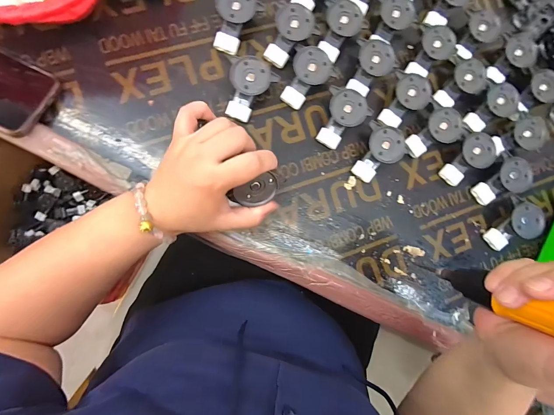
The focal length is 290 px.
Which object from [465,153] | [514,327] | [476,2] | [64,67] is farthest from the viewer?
[476,2]

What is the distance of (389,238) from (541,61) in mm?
355

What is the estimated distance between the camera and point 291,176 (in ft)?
1.162

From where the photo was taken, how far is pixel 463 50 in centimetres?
37.4

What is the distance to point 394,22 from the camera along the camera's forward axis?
0.351 metres

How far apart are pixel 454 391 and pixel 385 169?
24.5 centimetres

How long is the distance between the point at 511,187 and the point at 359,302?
238 millimetres

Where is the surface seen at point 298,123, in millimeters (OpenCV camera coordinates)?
(26, -103, 358)

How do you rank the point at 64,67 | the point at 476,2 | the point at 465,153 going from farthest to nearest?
the point at 476,2
the point at 465,153
the point at 64,67

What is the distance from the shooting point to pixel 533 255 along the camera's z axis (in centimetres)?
38.2

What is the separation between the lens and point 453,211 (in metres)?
0.377

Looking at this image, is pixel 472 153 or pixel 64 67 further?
pixel 472 153

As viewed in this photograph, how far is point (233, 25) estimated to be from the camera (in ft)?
1.119

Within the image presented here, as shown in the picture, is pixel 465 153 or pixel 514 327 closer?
pixel 514 327

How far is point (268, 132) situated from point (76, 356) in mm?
537

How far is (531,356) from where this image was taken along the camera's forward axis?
0.202 metres

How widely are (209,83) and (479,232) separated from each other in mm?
389

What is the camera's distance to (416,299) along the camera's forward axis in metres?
0.364

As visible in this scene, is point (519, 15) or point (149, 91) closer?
point (149, 91)

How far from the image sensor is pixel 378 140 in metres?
0.343

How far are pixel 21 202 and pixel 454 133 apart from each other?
89.2 centimetres

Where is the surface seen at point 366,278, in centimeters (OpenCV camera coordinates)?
(11.0, 8.7, 35.8)

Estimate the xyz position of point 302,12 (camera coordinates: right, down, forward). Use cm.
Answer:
(2.9, -22.3, 33.3)
